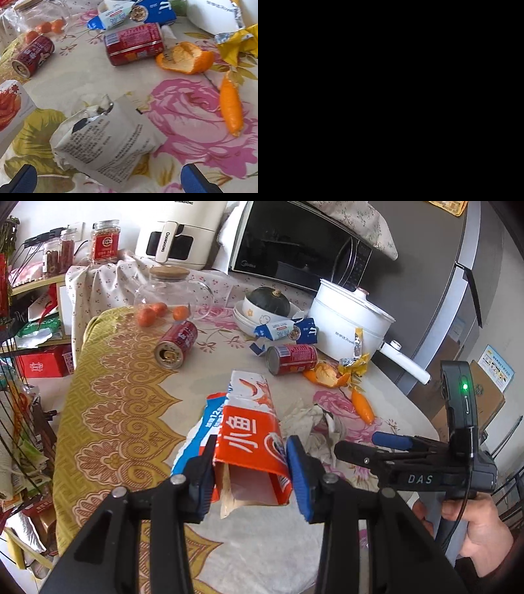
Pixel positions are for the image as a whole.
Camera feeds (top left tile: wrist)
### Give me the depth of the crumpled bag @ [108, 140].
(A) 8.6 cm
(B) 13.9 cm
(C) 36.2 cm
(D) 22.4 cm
(B) 13.9 cm

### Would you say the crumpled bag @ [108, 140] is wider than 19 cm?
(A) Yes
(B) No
(B) No

